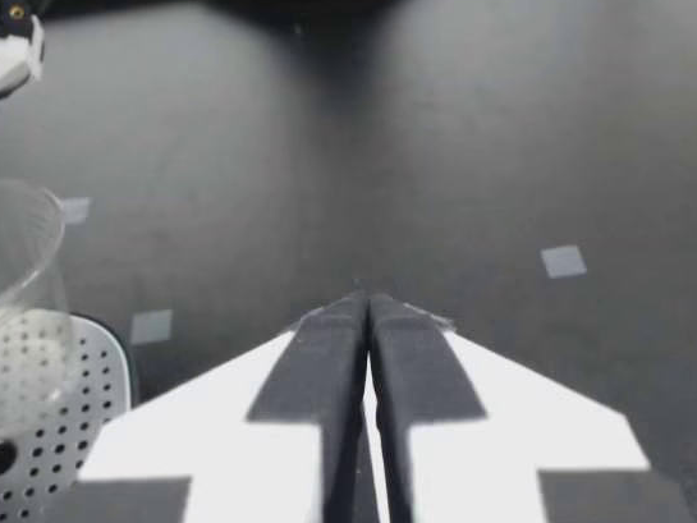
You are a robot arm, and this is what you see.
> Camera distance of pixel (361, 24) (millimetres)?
543 millimetres
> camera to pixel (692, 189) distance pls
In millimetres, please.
421 millimetres
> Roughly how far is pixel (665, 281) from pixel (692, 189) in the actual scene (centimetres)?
6.4 centimetres
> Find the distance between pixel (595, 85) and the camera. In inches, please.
18.9 inches
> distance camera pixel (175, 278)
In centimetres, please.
42.6 centimetres
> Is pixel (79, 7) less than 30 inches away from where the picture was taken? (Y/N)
Y
